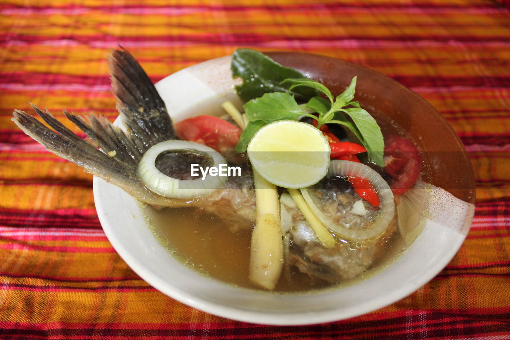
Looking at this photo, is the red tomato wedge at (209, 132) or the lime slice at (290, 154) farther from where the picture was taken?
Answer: The red tomato wedge
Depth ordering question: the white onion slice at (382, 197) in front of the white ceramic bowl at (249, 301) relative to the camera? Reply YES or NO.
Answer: NO
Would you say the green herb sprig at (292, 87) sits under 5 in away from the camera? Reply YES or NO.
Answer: NO
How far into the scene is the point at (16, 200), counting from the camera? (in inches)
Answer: 11.6 in
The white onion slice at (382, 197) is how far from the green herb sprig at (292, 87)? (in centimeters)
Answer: 8.4 cm
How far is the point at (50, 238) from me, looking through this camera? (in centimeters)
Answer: 27.7 cm
